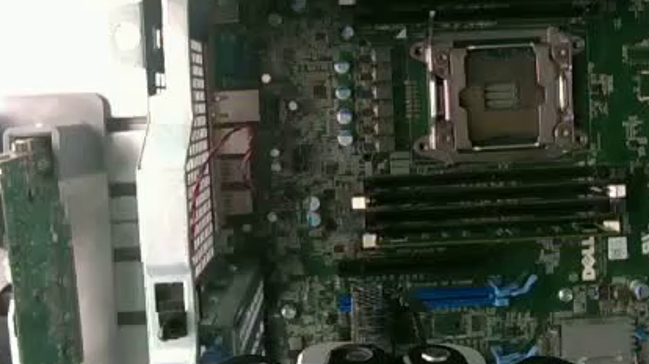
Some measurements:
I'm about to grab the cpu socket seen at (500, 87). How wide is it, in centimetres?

8cm

